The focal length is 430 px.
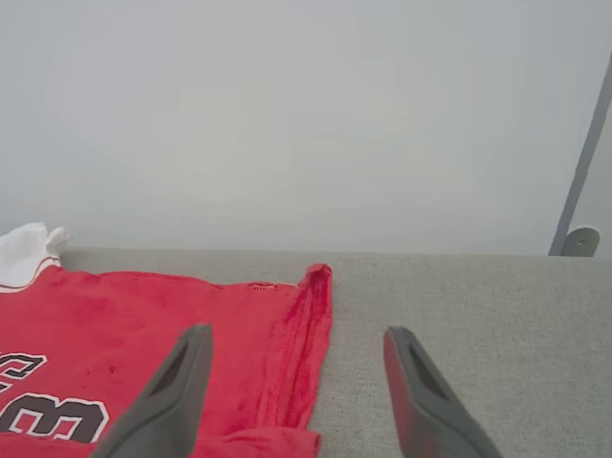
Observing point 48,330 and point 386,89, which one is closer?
point 48,330

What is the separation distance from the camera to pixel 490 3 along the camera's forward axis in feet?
1.42

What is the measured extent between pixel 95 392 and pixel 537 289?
34.7 cm

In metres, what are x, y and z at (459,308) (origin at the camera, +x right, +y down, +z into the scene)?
(0.120, 0.063, 0.340)

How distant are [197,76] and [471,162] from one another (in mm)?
332

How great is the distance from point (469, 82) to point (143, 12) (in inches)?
13.98

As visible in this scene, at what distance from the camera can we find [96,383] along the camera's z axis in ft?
0.96

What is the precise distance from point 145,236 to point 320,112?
0.32 meters

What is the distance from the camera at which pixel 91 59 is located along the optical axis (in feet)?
1.68

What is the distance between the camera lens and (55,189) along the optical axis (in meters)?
0.62

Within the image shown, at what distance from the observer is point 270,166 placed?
556 mm

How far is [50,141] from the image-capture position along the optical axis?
578 millimetres

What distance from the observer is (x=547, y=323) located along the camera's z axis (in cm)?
32.3

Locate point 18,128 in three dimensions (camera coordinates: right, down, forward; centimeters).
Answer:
(-38.2, -13.4, 57.4)

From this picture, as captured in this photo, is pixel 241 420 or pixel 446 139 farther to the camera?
pixel 446 139

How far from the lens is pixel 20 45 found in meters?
0.51

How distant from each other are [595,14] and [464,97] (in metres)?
0.13

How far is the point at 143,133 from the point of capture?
0.56m

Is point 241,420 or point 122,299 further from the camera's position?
point 122,299

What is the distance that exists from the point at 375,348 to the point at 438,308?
6.7cm

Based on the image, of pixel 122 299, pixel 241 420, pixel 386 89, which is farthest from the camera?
pixel 386 89

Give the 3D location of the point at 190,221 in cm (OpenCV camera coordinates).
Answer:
(-16.4, -1.0, 61.8)

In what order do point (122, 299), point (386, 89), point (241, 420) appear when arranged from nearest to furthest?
point (241, 420) → point (122, 299) → point (386, 89)
